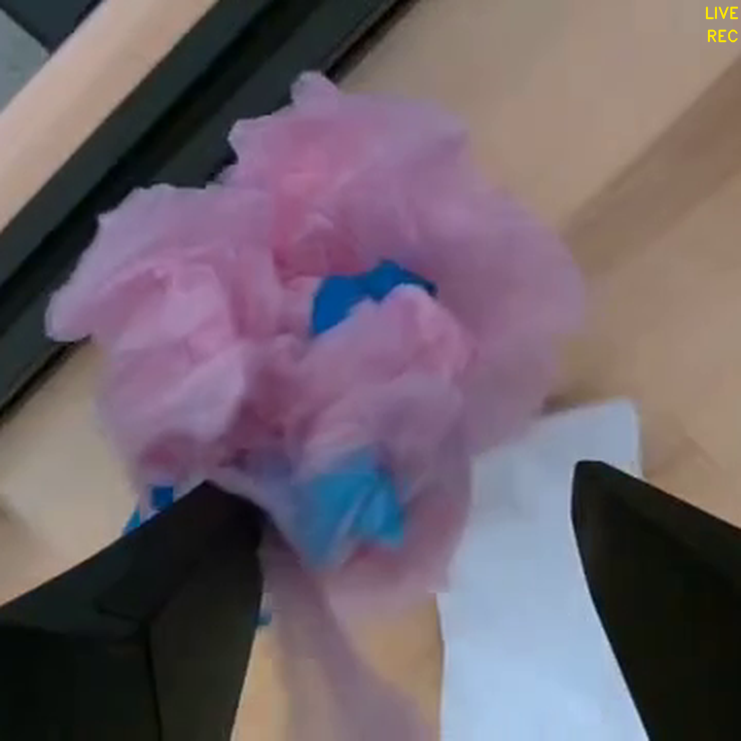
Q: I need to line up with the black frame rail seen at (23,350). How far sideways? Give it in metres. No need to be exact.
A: Left 0.08 metres.
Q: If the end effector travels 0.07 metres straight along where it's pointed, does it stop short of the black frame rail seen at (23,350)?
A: Nope.
